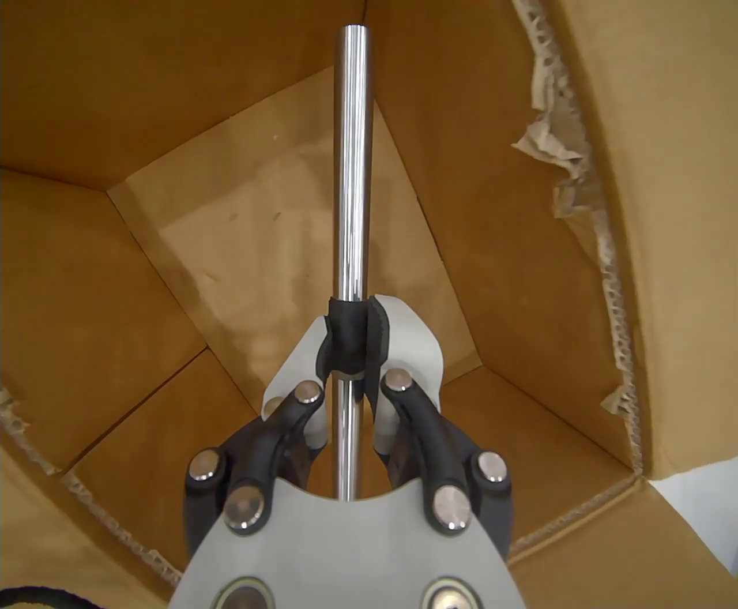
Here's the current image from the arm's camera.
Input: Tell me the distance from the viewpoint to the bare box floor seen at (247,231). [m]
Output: 0.226 meters
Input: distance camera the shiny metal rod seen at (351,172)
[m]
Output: 0.103 meters
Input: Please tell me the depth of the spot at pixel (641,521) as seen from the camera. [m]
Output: 0.127 meters
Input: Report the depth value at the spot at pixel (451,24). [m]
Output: 0.105 meters
